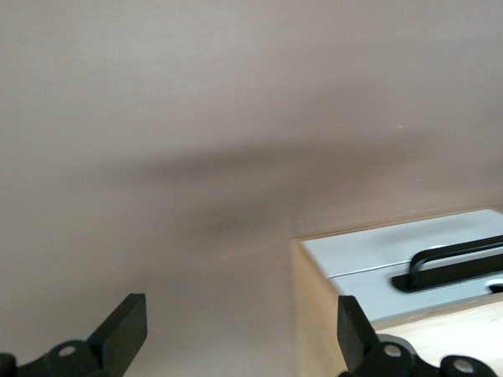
[request] What is the forward (approach-axis) distance from the jaw tips to the black bar handle? In cm, please. Return JSON.
[reply] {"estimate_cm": 19.4}
[request] The black bar handle is to the right of the end effector, true? Return JSON.
[reply] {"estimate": true}
